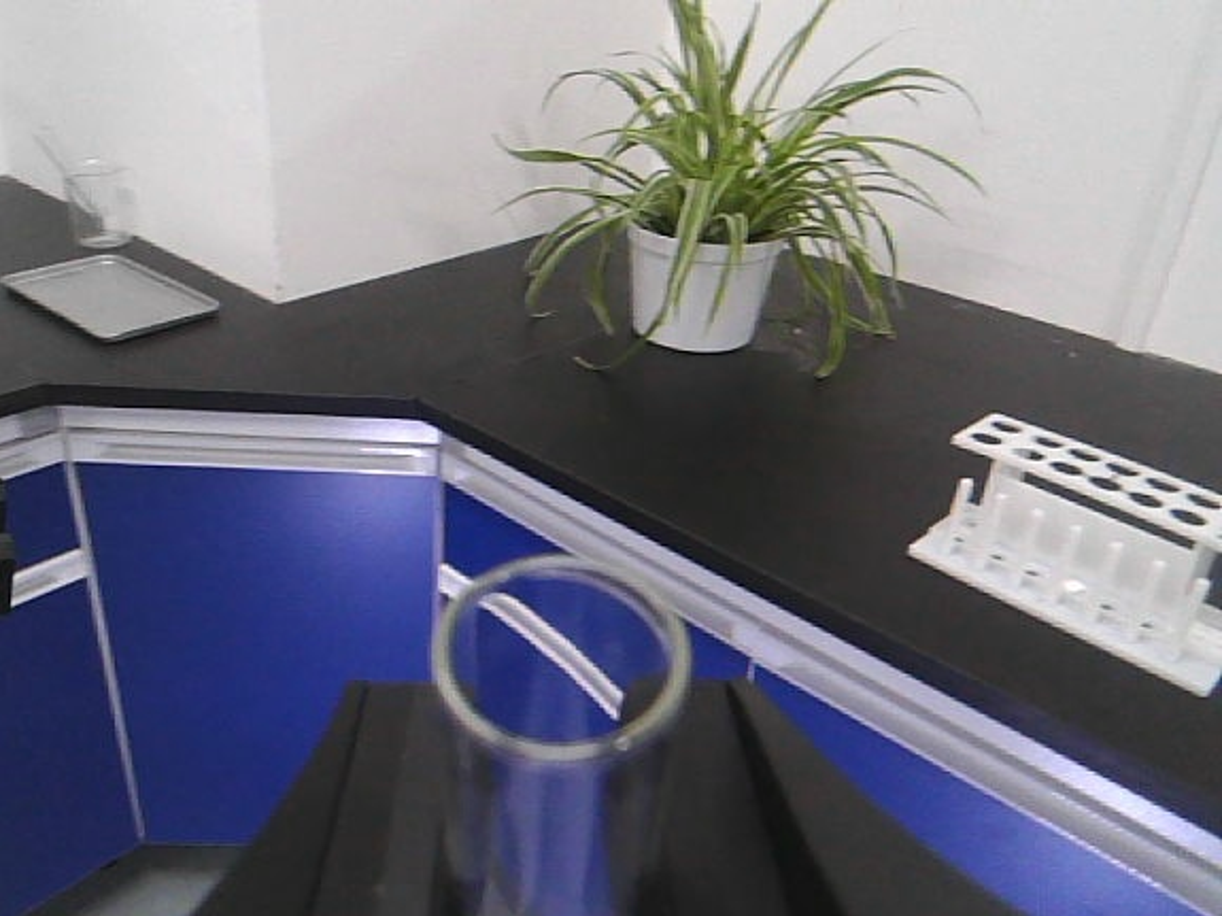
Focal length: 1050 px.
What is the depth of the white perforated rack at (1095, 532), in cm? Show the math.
Real size: about 13.4 cm
Endpoints: (1059, 626), (1125, 458)
Apparent size = sqrt((1125 - 1059)^2 + (626 - 458)^2) = 180 px
Distance from the camera = focal length * real size / apparent size = 1050 * 13.4 / 180 = 78.2 cm
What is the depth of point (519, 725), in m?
0.101
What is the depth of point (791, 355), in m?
1.163
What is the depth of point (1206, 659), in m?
0.721
